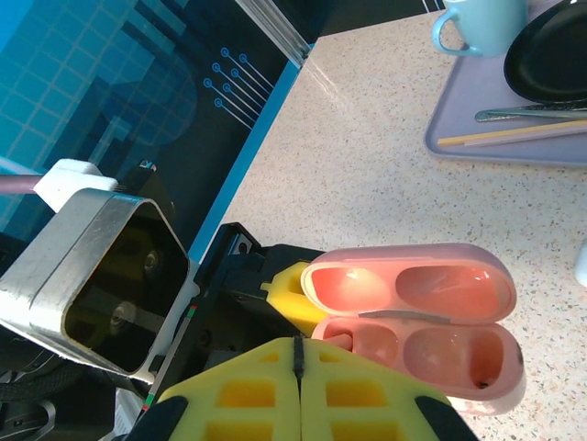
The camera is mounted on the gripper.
**Tell me how far into the scene the point at [161, 15] sits, measured from the camera. Tell me briefly.**
It's roughly 63.7 centimeters from the lens.

**Less than 5 centimeters from the camera: is that where the case near [413, 317] is?**
no

**The case near [413, 317] is how far from the point at [82, 176]? Tell me briefly.**
Roughly 11.8 centimeters in a straight line.

**Ranking the point at [383, 134] and the point at [447, 286] by distance from the camera, which comes out farther? Tell me briefly.**
The point at [383, 134], by depth.

**So how far away from us is the point at [399, 368] in this picture? Tell me briefly.**
Its depth is about 10.3 centimeters.

